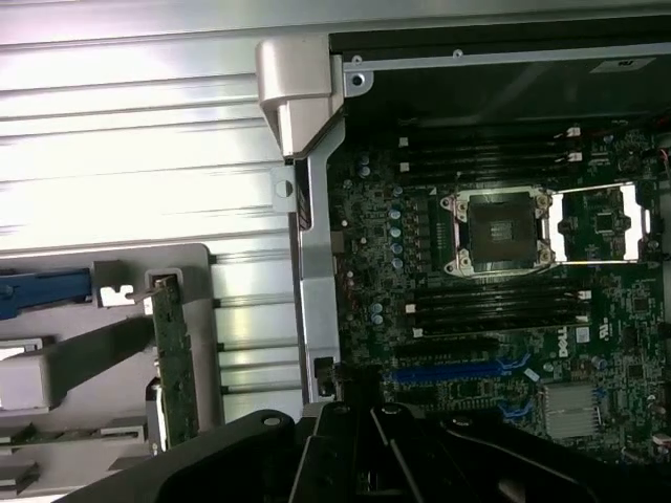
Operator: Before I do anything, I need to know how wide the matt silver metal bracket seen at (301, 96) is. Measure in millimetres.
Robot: 42 millimetres
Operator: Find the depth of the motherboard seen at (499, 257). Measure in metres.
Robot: 0.352 metres
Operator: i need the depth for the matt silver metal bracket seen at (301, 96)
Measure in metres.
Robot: 0.201 metres
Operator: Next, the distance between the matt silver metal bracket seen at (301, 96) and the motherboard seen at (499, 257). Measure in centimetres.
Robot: 23.2 centimetres
